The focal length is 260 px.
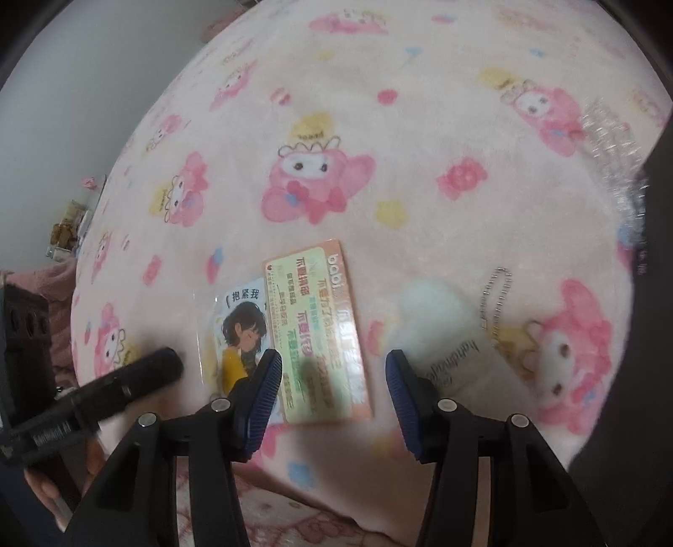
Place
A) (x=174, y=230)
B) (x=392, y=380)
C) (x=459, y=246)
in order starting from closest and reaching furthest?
(x=392, y=380) < (x=459, y=246) < (x=174, y=230)

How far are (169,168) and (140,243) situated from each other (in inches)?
3.89

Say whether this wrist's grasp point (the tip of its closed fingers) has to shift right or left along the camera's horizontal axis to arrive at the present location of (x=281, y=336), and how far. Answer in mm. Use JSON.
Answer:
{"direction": "left", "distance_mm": 34}

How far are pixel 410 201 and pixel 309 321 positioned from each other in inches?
3.67

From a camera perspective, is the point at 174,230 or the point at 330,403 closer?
the point at 330,403

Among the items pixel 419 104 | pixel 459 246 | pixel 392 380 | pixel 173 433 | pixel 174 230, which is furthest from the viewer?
pixel 174 230

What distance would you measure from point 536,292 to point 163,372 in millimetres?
257

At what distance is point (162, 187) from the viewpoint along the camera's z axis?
0.797 ft

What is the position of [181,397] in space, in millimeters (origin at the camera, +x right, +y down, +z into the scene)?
(-133, 96, 184)

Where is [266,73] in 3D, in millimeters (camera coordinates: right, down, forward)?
(-75, -234, 206)

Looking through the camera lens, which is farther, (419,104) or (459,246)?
(419,104)

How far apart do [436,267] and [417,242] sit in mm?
17

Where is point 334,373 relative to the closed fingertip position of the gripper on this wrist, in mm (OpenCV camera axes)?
(-1, 13, 14)

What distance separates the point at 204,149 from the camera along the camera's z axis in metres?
0.225

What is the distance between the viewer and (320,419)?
13.8cm

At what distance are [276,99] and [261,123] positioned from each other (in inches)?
1.25

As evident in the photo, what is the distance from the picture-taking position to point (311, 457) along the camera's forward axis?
0.435 ft

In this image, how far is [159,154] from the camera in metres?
0.274

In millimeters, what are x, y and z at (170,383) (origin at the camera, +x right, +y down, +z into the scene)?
(-136, 80, 174)

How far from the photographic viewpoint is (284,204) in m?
0.175

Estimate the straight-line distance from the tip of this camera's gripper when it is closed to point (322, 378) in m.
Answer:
0.024

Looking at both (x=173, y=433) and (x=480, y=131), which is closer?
(x=173, y=433)

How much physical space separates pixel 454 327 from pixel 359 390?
0.062m

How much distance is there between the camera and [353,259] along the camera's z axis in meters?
0.150

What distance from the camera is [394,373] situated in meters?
0.105

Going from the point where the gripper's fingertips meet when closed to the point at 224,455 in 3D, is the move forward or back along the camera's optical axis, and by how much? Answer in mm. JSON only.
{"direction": "back", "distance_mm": 72}

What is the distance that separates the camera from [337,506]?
0.119 meters
